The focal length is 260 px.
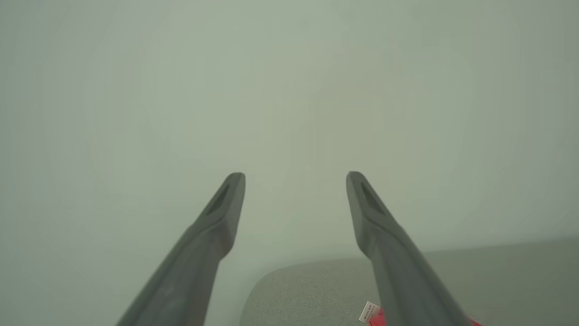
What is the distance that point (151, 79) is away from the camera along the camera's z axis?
0.469 m

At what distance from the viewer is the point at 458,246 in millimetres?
589

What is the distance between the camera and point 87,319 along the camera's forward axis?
1.947 ft

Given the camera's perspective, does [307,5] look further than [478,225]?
No

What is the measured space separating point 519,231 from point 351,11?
2.128 ft

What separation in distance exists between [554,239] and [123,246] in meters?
1.041

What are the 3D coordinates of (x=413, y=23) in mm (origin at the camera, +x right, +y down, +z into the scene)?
(222, -249, 453)

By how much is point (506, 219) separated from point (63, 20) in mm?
974

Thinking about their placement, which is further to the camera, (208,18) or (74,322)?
(74,322)

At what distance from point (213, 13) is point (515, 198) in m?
0.745

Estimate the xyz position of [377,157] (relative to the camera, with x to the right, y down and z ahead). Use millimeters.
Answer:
(182, -12, 527)

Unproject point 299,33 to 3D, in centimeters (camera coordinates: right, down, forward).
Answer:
(1.8, -22.3, 45.4)

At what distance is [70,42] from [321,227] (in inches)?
22.23

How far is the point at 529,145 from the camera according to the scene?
0.531 m

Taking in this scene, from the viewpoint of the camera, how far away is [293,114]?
497 mm

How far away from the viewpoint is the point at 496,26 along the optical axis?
459 mm

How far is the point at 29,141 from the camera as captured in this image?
1.595 ft

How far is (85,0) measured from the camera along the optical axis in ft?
1.398

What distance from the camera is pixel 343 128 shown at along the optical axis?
508 millimetres

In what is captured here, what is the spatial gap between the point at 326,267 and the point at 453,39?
488 millimetres

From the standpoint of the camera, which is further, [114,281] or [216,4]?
[114,281]
